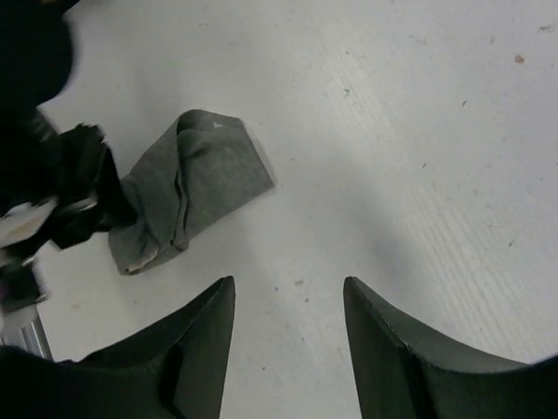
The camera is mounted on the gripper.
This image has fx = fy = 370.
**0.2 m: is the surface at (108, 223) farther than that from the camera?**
Yes.

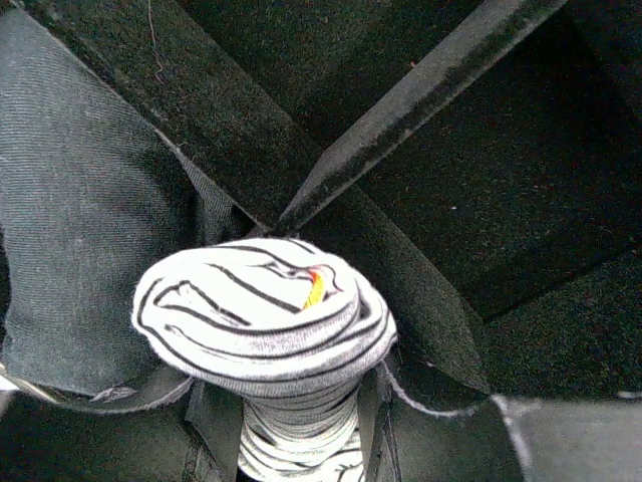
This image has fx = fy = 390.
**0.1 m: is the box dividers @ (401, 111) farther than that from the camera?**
No.

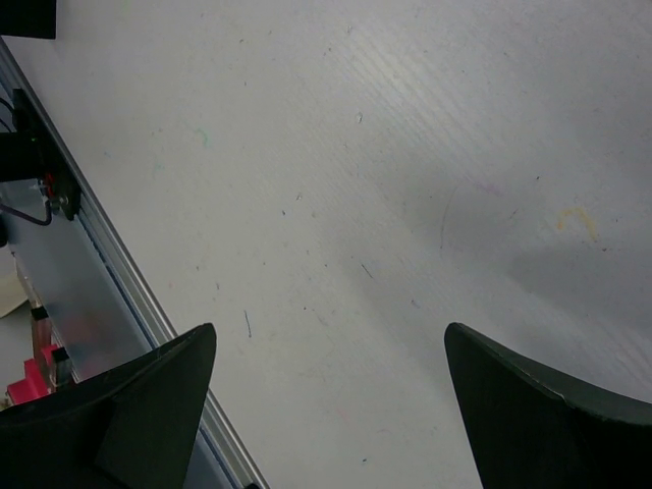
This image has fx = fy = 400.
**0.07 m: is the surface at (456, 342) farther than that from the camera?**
Yes.

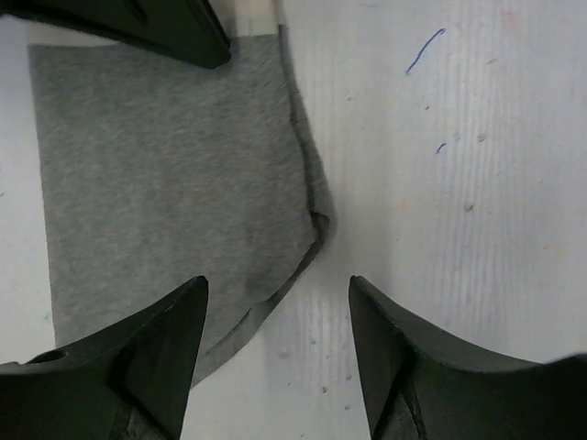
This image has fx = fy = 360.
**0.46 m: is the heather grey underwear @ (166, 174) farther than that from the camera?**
No.

